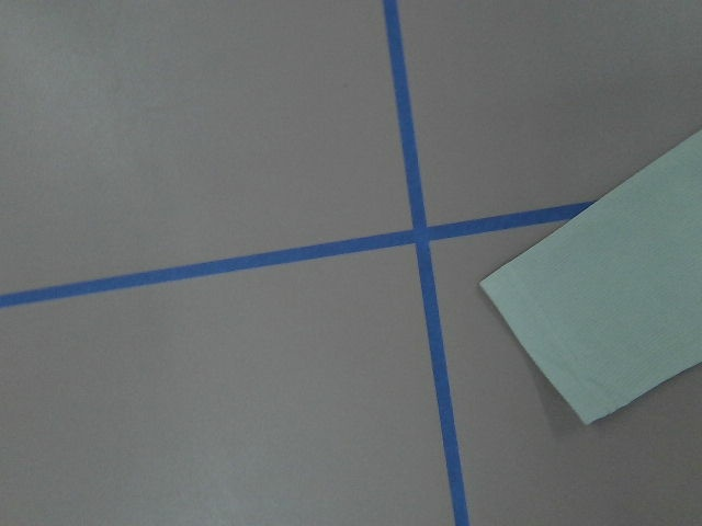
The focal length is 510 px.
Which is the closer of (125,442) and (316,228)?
(316,228)

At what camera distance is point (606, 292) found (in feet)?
1.12

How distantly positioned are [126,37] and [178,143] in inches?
3.53

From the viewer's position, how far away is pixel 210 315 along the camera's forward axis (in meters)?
0.38

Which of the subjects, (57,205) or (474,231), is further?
(57,205)

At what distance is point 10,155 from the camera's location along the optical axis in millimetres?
396

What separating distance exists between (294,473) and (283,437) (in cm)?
2.8

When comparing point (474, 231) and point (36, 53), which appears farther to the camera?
point (36, 53)

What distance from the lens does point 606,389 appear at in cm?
34.1

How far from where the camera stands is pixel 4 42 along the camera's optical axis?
39.4 centimetres

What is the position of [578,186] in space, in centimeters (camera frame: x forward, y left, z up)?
(34.4, -15.3, 5.3)

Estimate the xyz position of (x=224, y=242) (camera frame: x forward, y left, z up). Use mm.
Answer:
(376, 94, 17)

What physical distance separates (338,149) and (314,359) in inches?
6.00

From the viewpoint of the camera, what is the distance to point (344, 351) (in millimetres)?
367

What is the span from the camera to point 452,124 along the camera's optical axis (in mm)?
353

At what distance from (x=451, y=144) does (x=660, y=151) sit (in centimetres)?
13.7

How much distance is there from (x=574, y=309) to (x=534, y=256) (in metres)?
0.04

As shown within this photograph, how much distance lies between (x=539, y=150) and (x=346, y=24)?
0.528 feet

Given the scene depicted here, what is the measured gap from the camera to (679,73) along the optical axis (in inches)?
13.14

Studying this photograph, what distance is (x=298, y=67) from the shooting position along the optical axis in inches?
14.38

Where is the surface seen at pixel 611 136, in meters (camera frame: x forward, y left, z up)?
(0.340, -0.174, 0.087)
